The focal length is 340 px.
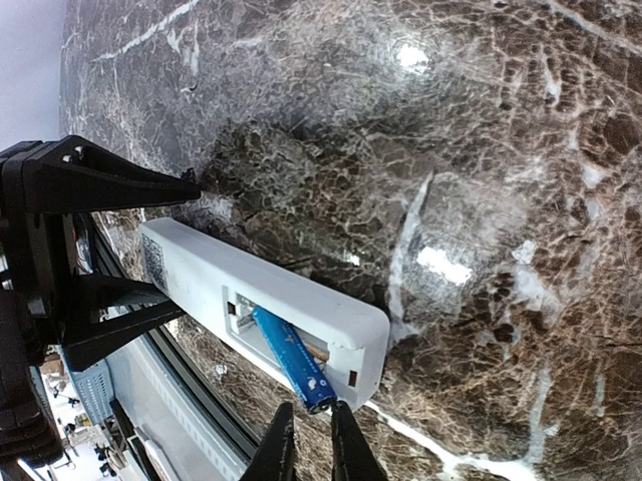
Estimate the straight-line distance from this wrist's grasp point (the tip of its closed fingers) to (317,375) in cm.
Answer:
1.3

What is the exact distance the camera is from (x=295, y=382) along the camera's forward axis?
0.319 feet

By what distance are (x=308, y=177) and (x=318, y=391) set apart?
0.068m

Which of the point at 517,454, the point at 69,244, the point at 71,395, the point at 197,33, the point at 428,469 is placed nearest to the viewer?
the point at 517,454

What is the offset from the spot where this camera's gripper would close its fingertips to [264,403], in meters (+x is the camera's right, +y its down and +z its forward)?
(-0.026, 0.036, 0.078)

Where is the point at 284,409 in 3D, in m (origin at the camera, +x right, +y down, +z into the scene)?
(-0.007, 0.046, 0.086)

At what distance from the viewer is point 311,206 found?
0.377 feet

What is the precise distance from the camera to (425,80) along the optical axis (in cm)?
7.8

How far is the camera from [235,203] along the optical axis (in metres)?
0.144

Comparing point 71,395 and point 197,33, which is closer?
point 197,33

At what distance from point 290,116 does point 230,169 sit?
42 mm

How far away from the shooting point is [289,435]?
73mm

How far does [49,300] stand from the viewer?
0.121 m

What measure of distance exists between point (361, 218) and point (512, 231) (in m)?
0.044

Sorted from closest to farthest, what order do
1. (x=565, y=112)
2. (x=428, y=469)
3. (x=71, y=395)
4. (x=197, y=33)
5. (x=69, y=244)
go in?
(x=565, y=112) < (x=428, y=469) < (x=197, y=33) < (x=69, y=244) < (x=71, y=395)

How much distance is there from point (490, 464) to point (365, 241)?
88 mm

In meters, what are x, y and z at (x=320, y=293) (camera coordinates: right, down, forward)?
(0.003, 0.016, 0.109)

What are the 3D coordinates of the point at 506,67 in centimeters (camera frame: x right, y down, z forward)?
(4.5, -4.0, 6.4)

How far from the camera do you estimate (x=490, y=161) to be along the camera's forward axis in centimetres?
7.3

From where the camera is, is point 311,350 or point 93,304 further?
point 93,304

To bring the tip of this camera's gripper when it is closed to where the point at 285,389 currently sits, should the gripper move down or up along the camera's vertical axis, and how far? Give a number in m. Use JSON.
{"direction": "down", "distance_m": 0.019}

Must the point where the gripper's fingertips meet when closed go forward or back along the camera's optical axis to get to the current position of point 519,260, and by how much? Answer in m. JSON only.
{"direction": "back", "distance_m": 0.020}

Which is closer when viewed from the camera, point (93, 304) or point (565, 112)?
point (565, 112)

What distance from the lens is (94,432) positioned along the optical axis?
2.256 metres

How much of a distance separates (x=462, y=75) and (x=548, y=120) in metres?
0.023

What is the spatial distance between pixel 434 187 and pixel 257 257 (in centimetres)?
8.2

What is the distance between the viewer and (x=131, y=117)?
0.207 metres
